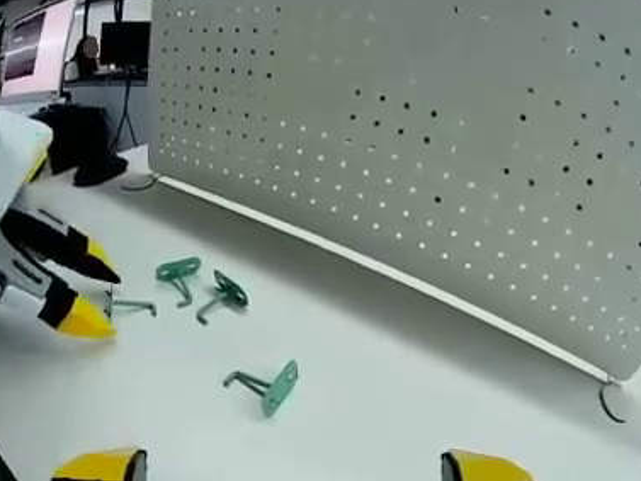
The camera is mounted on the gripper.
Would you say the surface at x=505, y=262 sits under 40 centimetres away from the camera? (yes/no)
Yes.
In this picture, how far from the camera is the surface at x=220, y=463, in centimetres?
17.7 centimetres.
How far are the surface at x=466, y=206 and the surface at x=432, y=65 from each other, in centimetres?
13.3 centimetres.
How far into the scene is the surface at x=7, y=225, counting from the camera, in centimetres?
18.5 centimetres.
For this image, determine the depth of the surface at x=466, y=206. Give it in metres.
0.318 metres.
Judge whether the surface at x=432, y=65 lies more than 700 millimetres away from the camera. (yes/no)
No.
